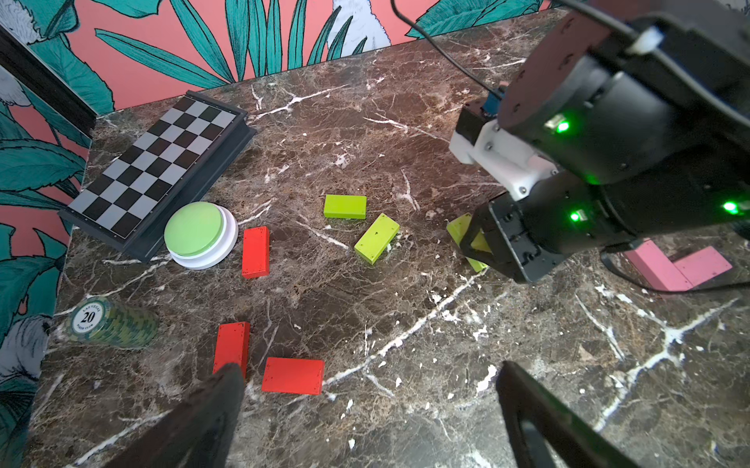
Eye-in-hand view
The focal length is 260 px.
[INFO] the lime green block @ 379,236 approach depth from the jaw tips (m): 0.234
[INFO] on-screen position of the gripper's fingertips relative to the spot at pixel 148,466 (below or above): above
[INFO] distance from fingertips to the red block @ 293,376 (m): 0.215
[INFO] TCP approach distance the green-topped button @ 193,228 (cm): 23.2
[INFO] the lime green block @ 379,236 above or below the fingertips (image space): above
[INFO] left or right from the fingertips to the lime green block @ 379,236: right
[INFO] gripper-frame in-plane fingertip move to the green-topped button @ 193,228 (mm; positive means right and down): [-219, 62]
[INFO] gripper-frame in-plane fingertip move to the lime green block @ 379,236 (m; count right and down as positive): [0.014, 0.074]
